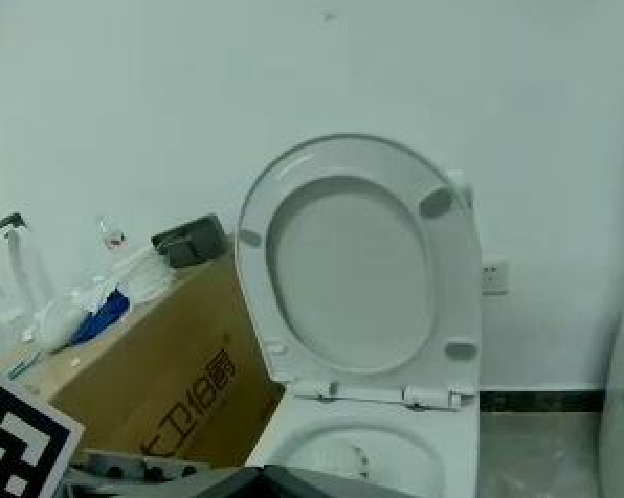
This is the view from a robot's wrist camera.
farther from viewpoint the spot at pixel (5, 494) vs the spot at pixel (352, 400): spot at pixel (352, 400)
dist the spot at pixel (352, 400) to the spot at pixel (147, 277) (centimetres): 48.8
the spot at pixel (147, 277) vs the spot at pixel (30, 419) nearer: spot at pixel (30, 419)
